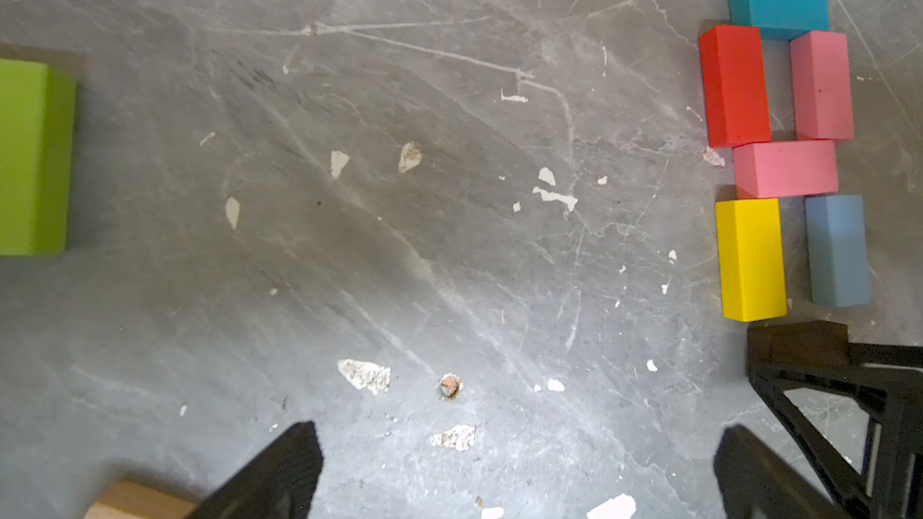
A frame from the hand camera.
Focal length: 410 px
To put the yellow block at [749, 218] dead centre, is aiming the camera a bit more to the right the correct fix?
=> Yes
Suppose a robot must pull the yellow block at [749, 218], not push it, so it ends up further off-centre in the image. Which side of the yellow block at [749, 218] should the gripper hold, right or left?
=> Right
